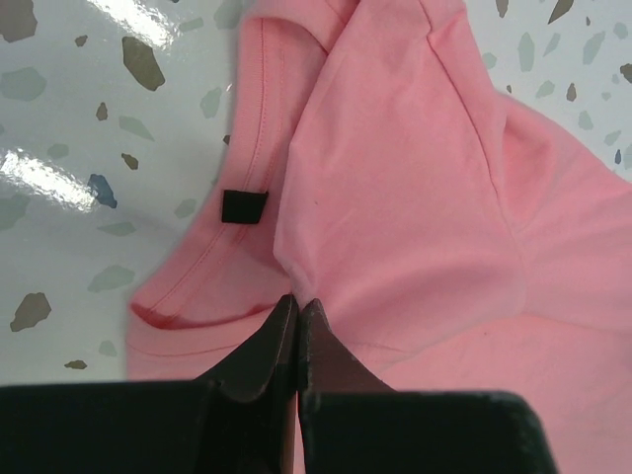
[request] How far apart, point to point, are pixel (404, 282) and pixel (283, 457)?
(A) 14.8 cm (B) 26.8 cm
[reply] (A) 14.8 cm
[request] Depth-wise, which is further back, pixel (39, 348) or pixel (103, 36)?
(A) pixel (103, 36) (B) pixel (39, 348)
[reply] (B) pixel (39, 348)
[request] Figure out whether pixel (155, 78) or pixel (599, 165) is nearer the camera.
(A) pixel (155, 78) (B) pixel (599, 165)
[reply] (A) pixel (155, 78)
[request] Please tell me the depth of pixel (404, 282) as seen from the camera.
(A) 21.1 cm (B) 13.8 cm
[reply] (A) 21.1 cm
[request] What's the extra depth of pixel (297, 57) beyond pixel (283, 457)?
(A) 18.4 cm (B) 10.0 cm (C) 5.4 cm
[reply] (B) 10.0 cm
